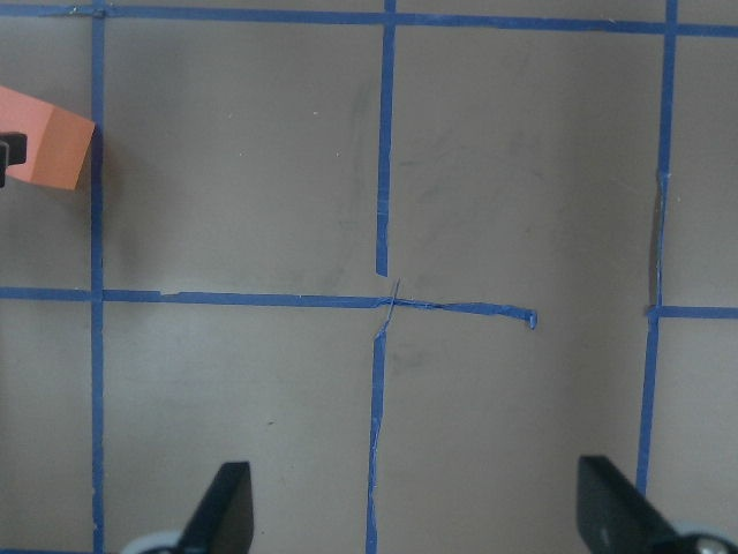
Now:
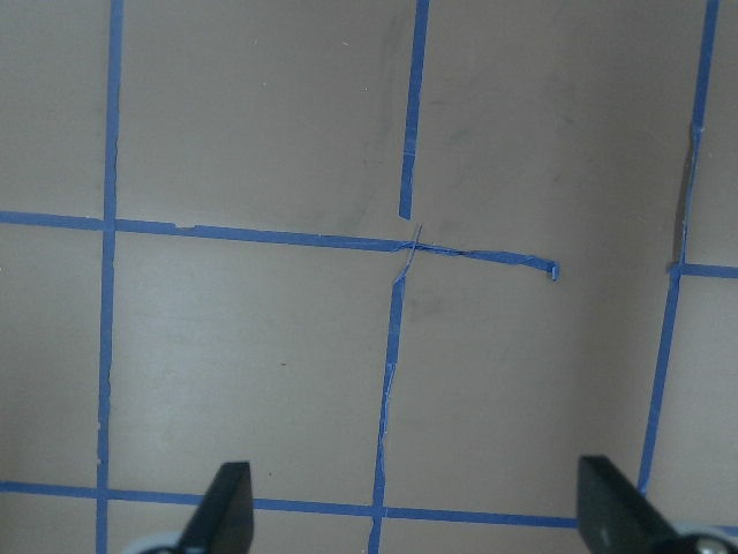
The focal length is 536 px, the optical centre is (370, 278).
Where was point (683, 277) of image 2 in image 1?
[661, 319]
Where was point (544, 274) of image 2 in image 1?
[522, 322]
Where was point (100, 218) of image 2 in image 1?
[88, 290]
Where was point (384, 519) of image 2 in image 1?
out of view
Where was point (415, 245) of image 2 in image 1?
[394, 300]
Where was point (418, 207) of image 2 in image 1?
[394, 264]
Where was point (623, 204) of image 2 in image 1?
[595, 251]
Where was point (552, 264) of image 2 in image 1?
[530, 313]
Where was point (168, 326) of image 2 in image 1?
[157, 390]
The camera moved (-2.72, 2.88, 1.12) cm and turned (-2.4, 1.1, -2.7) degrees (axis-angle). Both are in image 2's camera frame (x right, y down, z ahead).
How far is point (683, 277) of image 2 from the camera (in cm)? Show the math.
In image 1: (661, 319)
Lens distortion: small
With the camera's turn undone = (661, 319) rotated by (2.4, -1.1, 2.7) degrees = (645, 309)
Shift in x = 645 − 683 = -38 px
Pixels from centre = 645 − 370 = 275 px
Depth = (focal length × move right − pixels from centre × move ahead) / shift = (536 × (-2.72) − 275 × 1.12) / (-38) = (-1457.92 − 308) / (-38) = -1765.92 / (-38) = 46.5 cm
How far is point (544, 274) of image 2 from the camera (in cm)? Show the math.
In image 1: (522, 322)
Lens distortion: small
With the camera's turn undone = (522, 322) rotated by (2.4, -1.1, 2.7) degrees = (509, 306)
Shift in x = 509 − 544 = -35 px
Pixels from centre = 509 − 370 = 139 px
Depth = (focal length × move right − pixels from centre × move ahead) / shift = (536 × (-2.72) − 139 × 1.12) / (-35) = (-1457.92 − 155.68) / (-35) = -1613.6 / (-35) = 46.1 cm
